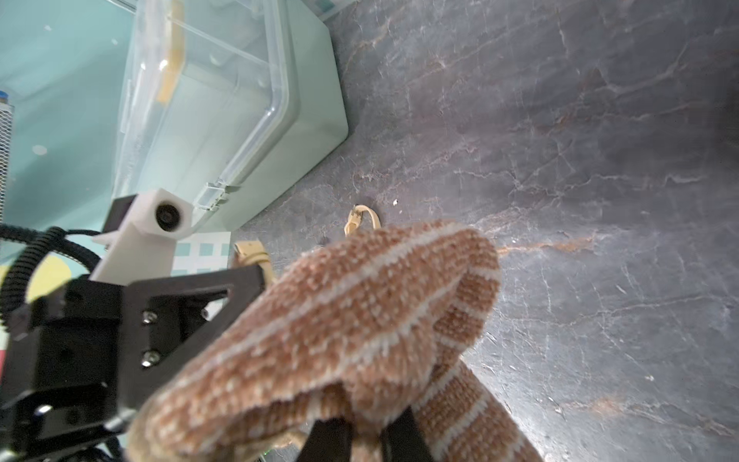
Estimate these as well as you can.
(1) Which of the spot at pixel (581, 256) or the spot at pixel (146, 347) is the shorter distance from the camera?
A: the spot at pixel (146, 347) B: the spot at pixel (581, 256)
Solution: A: the spot at pixel (146, 347)
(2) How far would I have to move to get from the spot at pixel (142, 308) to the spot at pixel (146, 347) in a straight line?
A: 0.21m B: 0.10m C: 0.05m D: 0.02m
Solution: D: 0.02m
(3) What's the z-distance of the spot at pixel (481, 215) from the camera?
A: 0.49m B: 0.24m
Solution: B: 0.24m
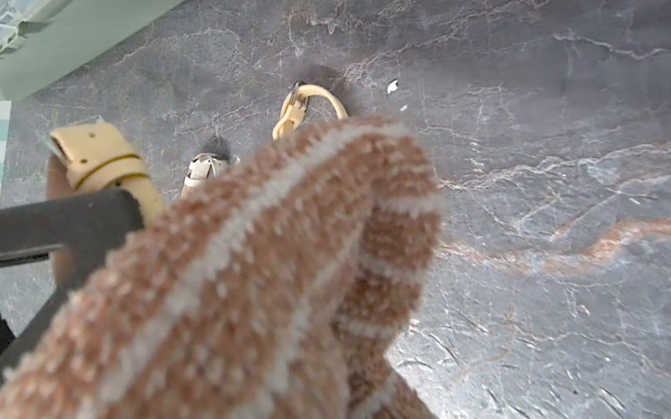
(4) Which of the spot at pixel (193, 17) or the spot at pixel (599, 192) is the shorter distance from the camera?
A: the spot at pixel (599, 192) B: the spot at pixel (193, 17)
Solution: A: the spot at pixel (599, 192)
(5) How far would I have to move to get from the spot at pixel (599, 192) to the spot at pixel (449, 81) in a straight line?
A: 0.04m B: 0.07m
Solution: B: 0.07m
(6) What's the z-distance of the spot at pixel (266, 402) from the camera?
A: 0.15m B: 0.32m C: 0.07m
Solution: C: 0.07m
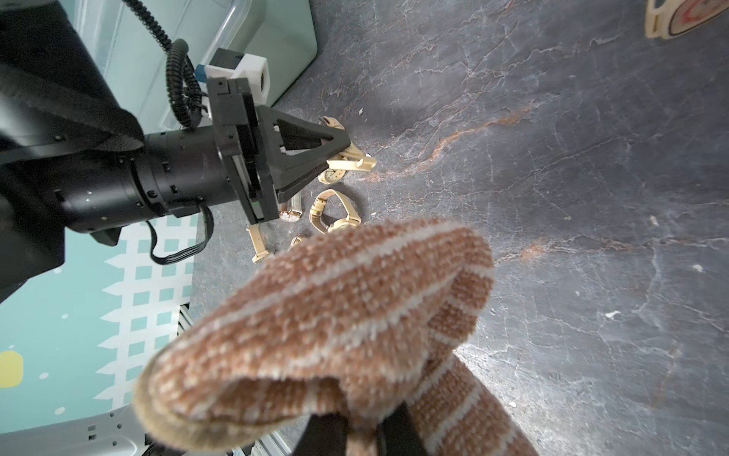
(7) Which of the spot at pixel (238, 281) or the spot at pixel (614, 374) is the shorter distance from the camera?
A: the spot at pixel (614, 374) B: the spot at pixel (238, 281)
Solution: A: the spot at pixel (614, 374)
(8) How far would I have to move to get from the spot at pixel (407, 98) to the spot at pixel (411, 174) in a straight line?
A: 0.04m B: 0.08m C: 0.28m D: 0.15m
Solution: B: 0.08m
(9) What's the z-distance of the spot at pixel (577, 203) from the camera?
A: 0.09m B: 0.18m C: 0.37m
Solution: B: 0.18m
